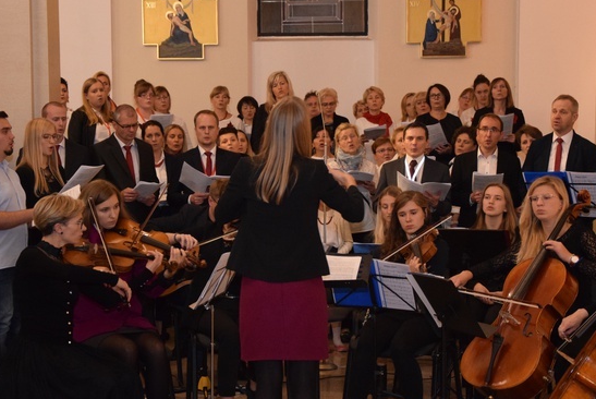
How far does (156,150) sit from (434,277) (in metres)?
3.91

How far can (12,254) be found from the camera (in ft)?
17.4

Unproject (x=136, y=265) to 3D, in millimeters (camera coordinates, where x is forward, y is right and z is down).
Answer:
(4883, -858, 351)

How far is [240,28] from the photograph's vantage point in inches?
446

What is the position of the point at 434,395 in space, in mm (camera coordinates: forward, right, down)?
(4664, 689, 989)

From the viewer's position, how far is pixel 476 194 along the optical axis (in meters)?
6.19

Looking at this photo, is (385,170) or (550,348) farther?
(385,170)

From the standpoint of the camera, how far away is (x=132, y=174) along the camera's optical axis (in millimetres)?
6563

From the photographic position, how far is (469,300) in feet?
15.6

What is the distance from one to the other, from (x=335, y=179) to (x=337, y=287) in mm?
749

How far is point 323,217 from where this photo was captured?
6.25 m

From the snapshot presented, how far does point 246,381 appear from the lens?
5553 mm

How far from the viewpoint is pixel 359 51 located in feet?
37.9

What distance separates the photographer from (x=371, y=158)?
8.13 meters

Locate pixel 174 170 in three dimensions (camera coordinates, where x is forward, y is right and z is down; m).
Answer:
(7.02, -0.94, -0.22)

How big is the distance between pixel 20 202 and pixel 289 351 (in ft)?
7.44

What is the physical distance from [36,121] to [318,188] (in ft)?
8.06

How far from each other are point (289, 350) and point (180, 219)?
8.20 ft

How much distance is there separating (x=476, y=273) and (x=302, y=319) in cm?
171

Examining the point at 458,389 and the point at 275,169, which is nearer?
the point at 275,169

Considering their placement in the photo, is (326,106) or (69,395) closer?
(69,395)

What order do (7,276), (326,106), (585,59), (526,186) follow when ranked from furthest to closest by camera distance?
(585,59) → (326,106) → (526,186) → (7,276)

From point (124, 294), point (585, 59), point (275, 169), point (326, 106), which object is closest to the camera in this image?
point (275, 169)
